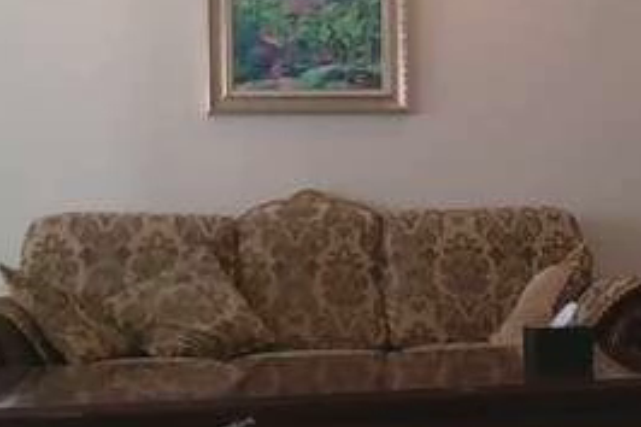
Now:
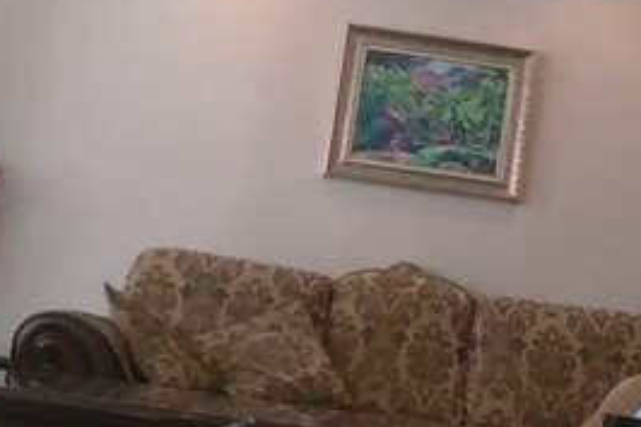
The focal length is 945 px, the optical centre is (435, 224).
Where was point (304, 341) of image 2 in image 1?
[217, 287]
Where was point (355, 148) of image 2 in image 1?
[236, 81]
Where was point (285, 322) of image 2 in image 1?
[194, 270]
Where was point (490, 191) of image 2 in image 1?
[379, 105]
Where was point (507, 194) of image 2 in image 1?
[396, 105]
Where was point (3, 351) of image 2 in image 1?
out of view
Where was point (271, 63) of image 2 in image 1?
[132, 4]
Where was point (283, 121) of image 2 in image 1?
[156, 64]
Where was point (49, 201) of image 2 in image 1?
out of view
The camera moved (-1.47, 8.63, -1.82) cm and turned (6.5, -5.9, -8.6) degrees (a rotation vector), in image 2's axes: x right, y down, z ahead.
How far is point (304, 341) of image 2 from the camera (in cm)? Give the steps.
In image 1: (217, 287)
Lens distortion: small
With the camera's turn undone = (217, 287) rotated by (-6.5, 5.9, 8.6) degrees = (300, 367)
Shift in y = 367 - 341 = 26 px
Pixels from centre = 367 - 224 = 143 px
Depth = (focal length * move down - pixels from centre * move ahead) / shift = (945 * 8.63 - 143 * (-1.82)) / 26 = (8155.35 - (-260.26)) / 26 = 8415.61 / 26 = 323.7 cm
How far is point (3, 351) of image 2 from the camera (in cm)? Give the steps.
In image 1: out of view, so can't triangulate
Estimated depth ~ 356.0 cm
